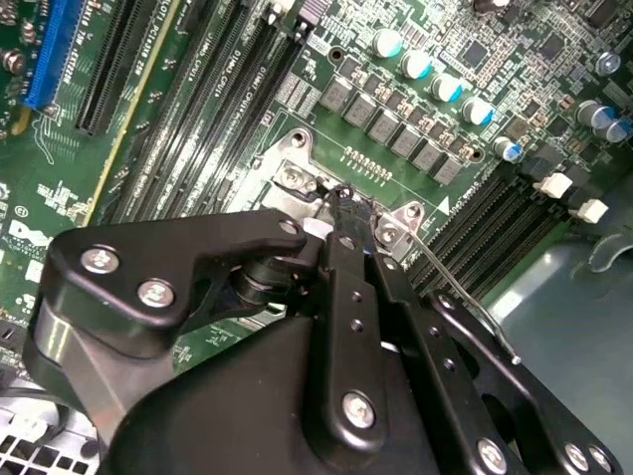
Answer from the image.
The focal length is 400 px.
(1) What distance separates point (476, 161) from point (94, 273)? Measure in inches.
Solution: roughly 5.5 in
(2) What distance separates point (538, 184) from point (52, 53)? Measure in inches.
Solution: roughly 6.9 in
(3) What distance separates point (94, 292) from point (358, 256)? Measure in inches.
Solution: roughly 3.0 in
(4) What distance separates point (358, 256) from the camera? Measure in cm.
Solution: Its depth is about 12.2 cm.
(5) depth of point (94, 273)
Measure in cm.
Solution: Maybe 6.7 cm.
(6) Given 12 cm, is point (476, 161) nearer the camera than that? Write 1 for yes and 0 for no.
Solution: 0
